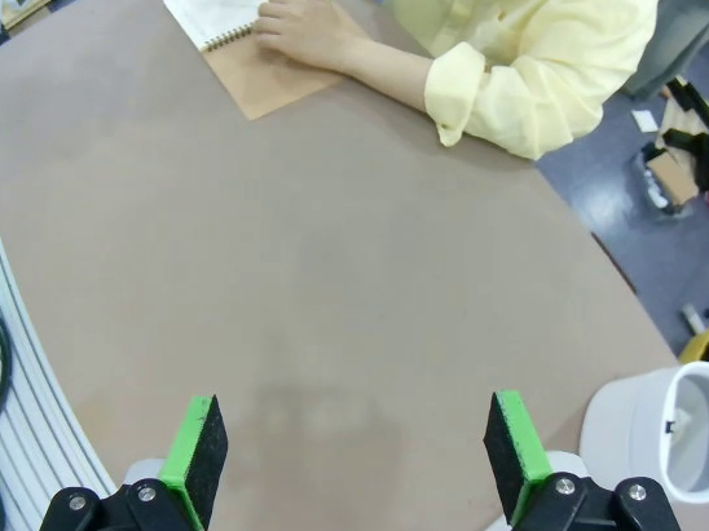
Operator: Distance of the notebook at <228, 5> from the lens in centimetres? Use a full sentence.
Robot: The notebook at <228, 5> appears at a camera distance of 58.4 centimetres.
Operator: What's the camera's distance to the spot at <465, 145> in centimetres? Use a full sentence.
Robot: The camera sees the spot at <465, 145> at a depth of 54.9 centimetres.
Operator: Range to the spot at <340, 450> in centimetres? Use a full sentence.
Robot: The camera sees the spot at <340, 450> at a depth of 42.0 centimetres.
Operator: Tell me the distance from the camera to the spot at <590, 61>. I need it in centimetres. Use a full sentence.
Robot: From the viewpoint of this photo, the spot at <590, 61> is 46.8 centimetres away.
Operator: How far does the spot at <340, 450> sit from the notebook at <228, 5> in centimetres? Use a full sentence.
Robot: The segment joining the notebook at <228, 5> and the spot at <340, 450> has a length of 59.2 centimetres.
